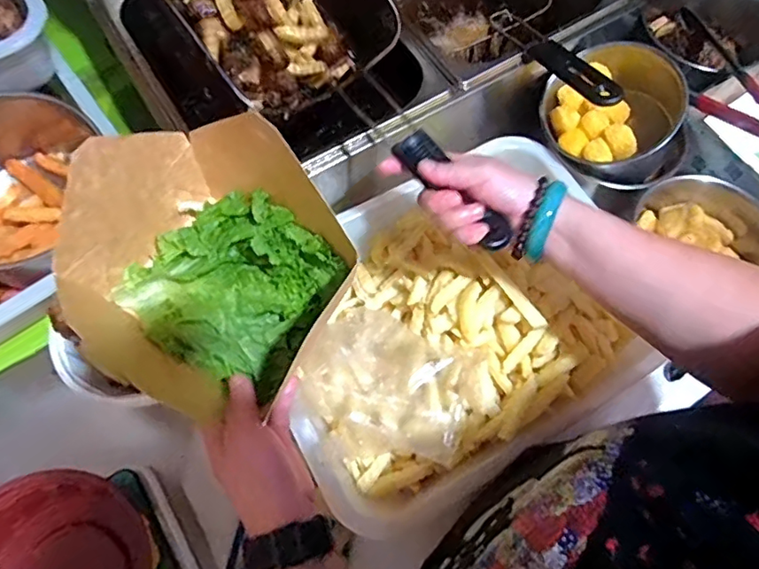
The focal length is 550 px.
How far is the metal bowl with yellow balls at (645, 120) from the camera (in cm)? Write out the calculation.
Edges: (538, 113), (688, 113)
Real size ≈ 17.3 cm
Size in the image = 688 − 538 = 150 px
Depth = focal length × real size / size in the image = 550 × 17.3 / 150 = 63.4 cm
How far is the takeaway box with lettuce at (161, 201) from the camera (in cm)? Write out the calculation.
Edges: (281, 135), (85, 356)
Real size ≈ 22.1 cm
Size in the image = √((281 − 85)² + (356 − 135)²) = 295 px
Depth = focal length × real size / size in the image = 550 × 22.1 / 295 = 41.2 cm
